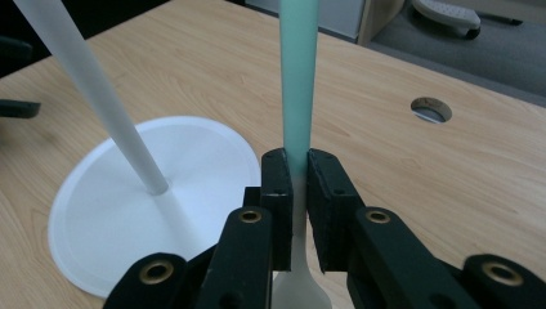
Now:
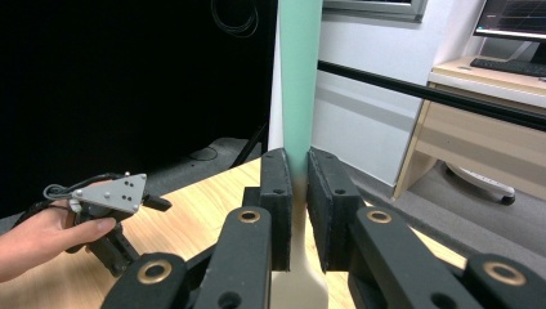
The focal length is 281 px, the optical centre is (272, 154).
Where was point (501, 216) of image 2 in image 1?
[464, 52]
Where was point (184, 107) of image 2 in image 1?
out of view
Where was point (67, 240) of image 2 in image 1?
out of view
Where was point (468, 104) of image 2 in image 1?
out of view
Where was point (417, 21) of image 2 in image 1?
out of view
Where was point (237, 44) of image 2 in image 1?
out of view
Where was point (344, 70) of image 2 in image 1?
out of view
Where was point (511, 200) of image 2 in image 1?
[476, 32]
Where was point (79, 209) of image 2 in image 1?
out of view
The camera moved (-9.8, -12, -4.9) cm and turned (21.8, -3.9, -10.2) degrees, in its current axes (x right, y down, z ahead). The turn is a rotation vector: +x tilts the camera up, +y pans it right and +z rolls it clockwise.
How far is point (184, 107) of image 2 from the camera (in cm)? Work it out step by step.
In image 1: out of view, so can't triangulate
Depth ≈ 161.0 cm
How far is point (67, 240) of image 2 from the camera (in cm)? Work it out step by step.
In image 1: out of view, so can't triangulate
Depth ≈ 32.0 cm
